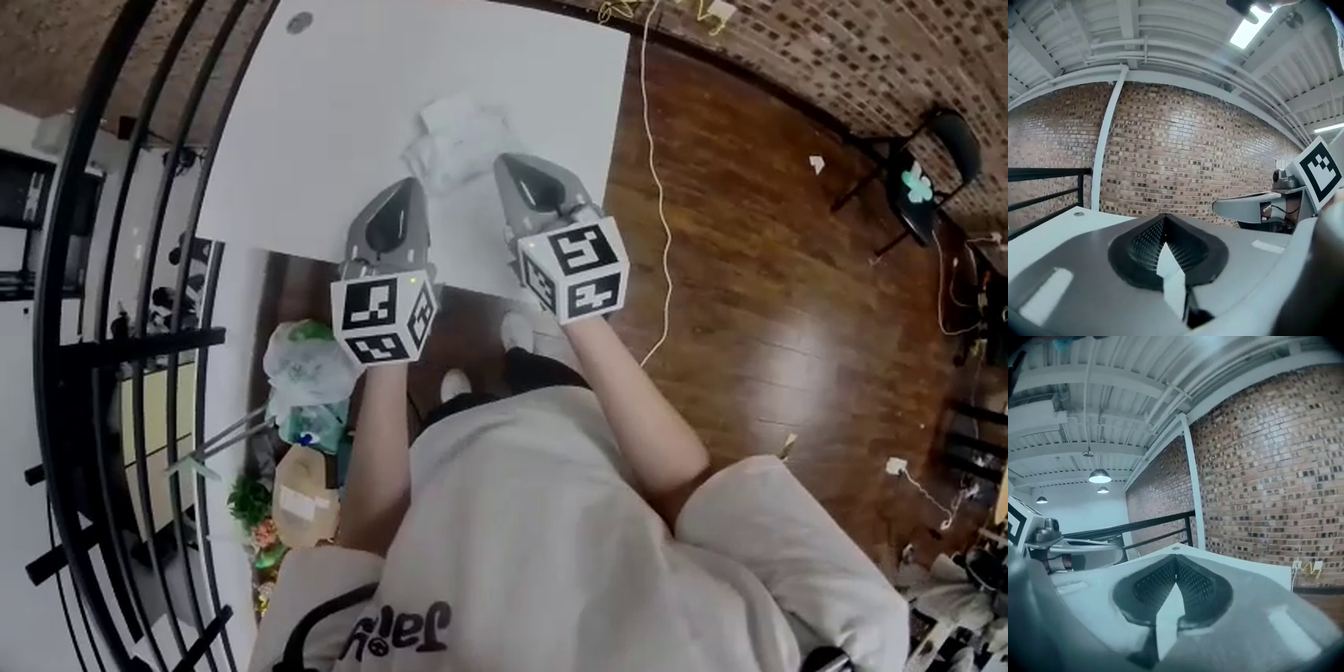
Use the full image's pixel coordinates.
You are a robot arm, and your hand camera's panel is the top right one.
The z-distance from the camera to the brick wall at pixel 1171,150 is 1.3 metres.
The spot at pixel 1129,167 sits 1.2 metres from the camera.
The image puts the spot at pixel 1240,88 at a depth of 1.3 metres.
